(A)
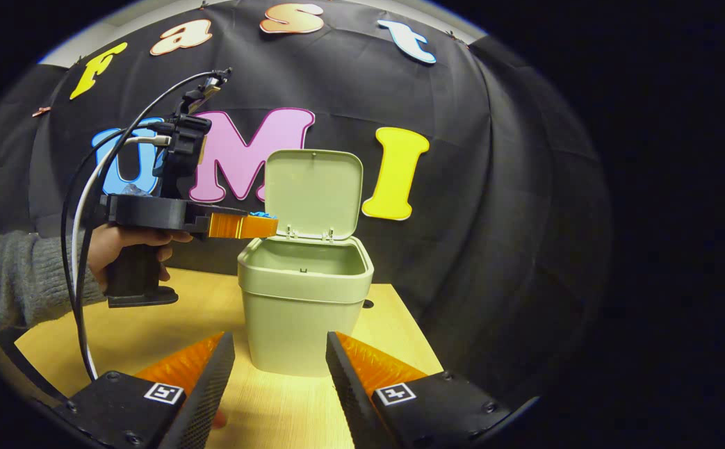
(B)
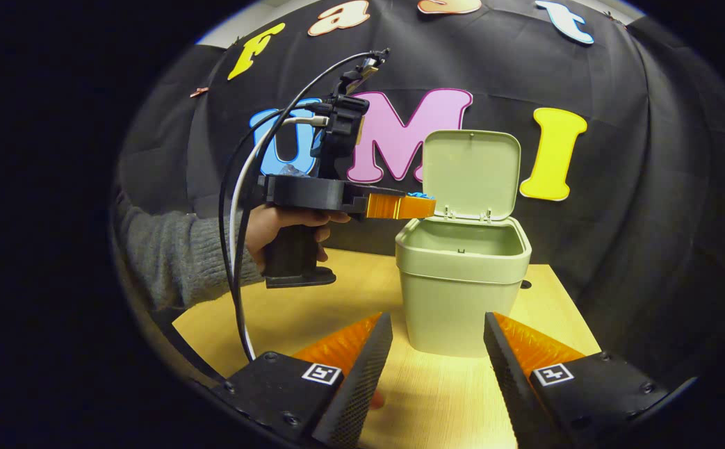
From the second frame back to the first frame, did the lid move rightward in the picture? no
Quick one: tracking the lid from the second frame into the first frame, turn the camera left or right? left
